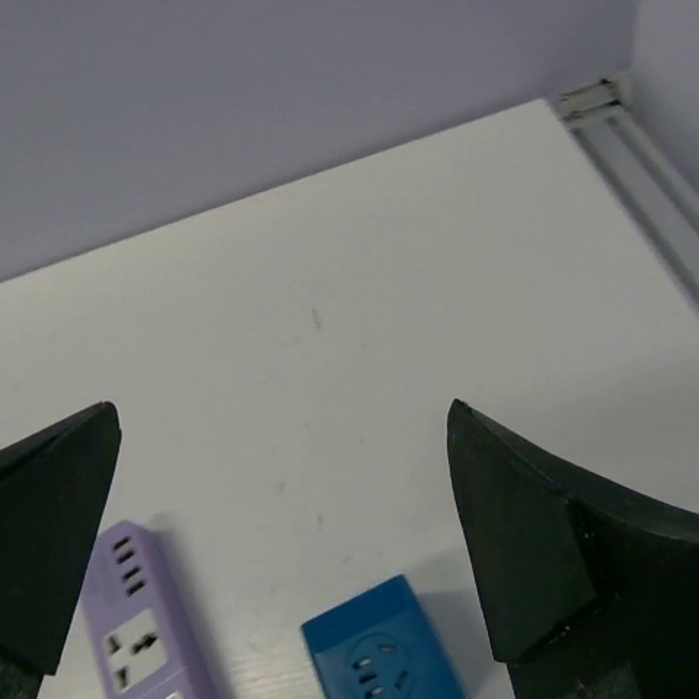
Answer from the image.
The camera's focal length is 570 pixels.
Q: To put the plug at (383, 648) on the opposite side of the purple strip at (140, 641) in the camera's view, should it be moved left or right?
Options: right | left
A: left
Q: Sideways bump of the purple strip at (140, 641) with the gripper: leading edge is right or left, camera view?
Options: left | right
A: left
